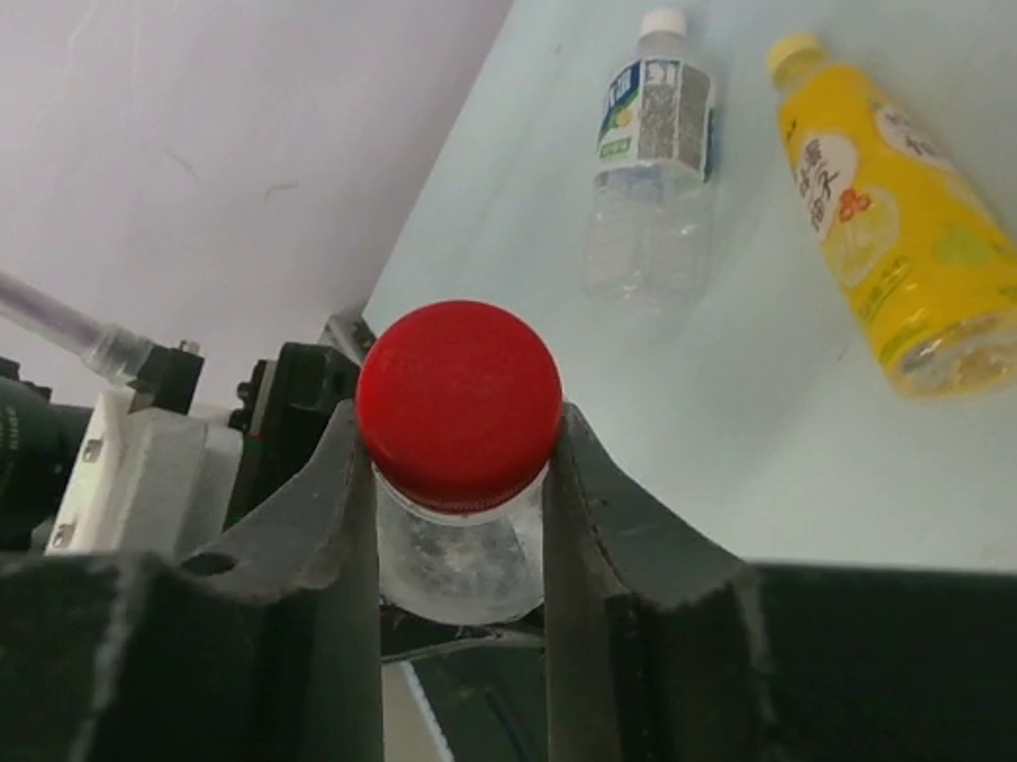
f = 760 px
Identify the smaller object in real life: the yellow bottle @ [955, 313] or the red cap @ [457, 391]. Format: JSON
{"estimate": "red cap"}

Pretend the robot grabs the yellow bottle @ [955, 313] and brings it to the red cap @ [457, 391]. Does the gripper carry it left or right in the frame? Format: JSON
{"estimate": "left"}

State whether the white label @ [825, 172] lies to the right or left of the red cap @ [457, 391] as seen in the image. Format: JSON
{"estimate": "right"}

